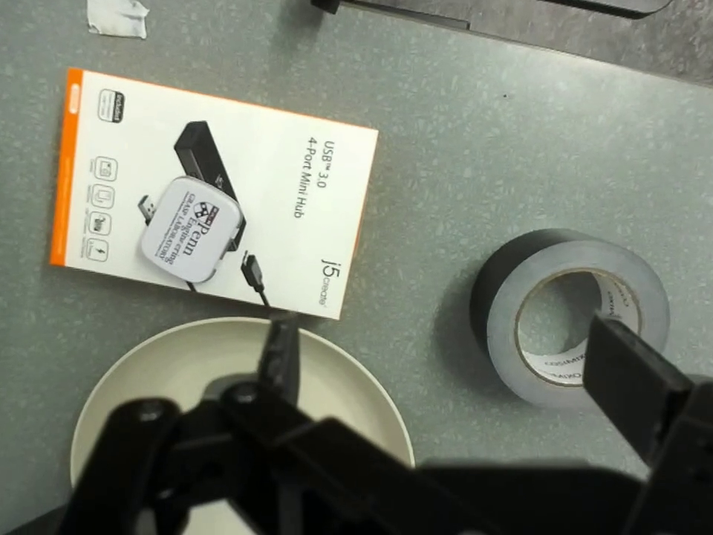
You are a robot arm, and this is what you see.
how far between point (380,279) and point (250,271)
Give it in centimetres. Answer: About 10.0 cm
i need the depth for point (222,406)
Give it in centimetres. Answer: About 11.2 cm
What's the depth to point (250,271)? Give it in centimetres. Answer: About 35.5 cm
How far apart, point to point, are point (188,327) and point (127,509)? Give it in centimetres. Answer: About 29.9 cm
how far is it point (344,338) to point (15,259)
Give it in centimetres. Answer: About 25.1 cm
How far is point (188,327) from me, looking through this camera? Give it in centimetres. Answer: About 37.1 cm
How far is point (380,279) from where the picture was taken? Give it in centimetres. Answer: About 40.3 cm
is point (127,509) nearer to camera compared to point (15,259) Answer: Yes
